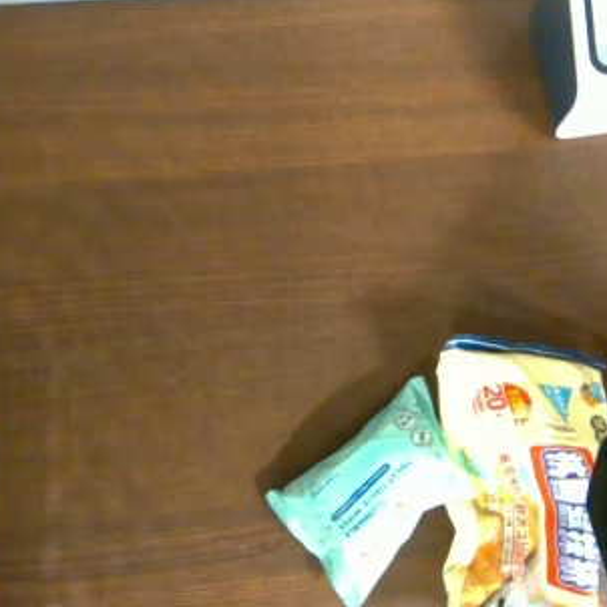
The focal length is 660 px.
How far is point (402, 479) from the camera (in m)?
0.412
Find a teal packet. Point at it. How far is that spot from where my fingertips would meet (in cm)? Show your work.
Where the fingertips would meet: at (268, 477), depth ~ 9.5 cm
Teal packet: at (348, 507), depth ~ 41.3 cm
Ahead = object depth - fingertip depth = 41.3 - 9.5 = 31.8 cm
Right of the fingertips ~ 4.8 cm
Down from the fingertips ~ 13.1 cm
Total distance = sqrt(ahead**2 + right**2 + down**2) = sqrt(31.8**2 + 4.8**2 + 13.1**2) = 34.7 cm
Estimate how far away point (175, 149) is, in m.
0.488
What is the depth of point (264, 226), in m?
0.480
